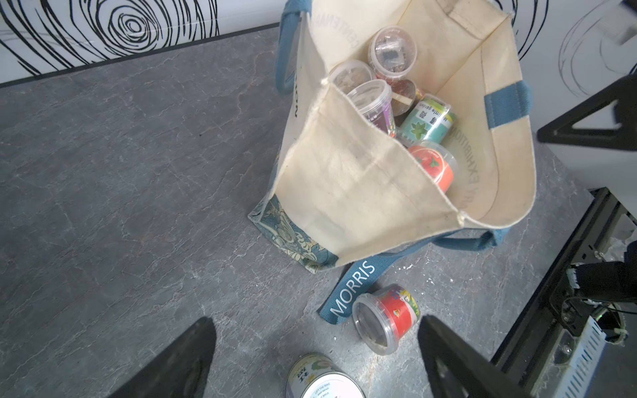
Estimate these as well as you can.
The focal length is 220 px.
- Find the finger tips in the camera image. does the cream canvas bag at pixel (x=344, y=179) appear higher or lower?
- higher
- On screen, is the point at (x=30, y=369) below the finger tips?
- yes
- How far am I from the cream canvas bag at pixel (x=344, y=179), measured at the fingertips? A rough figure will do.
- 0.10 m
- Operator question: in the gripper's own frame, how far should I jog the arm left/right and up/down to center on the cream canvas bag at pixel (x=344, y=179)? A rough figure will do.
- right 0.02 m / up 0.03 m
